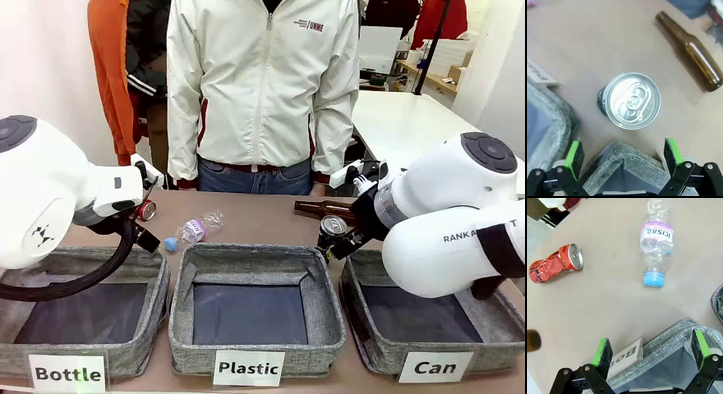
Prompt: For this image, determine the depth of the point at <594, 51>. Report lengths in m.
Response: ~0.266 meters

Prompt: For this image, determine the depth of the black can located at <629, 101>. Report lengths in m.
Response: ~0.136 meters

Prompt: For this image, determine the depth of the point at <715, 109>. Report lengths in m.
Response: ~0.295 meters

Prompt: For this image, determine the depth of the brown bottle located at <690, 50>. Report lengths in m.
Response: ~0.258 meters

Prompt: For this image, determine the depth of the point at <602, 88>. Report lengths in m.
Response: ~0.256 meters

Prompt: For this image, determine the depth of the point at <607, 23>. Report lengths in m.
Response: ~0.280 meters

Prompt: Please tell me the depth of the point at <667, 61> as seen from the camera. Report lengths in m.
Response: ~0.289 meters

